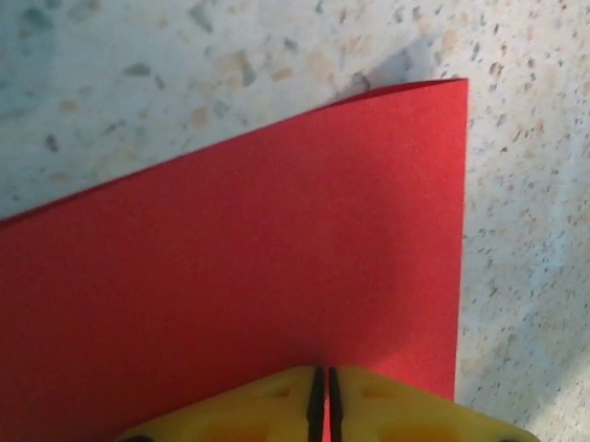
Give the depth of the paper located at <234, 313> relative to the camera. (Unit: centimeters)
Approximately 7.2 cm.
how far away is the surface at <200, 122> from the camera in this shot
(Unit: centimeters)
Maybe 6.2 cm.
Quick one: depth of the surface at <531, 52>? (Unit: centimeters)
It's roughly 10.4 cm from the lens.
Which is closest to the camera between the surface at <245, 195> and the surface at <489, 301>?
It looks like the surface at <245, 195> is nearer.
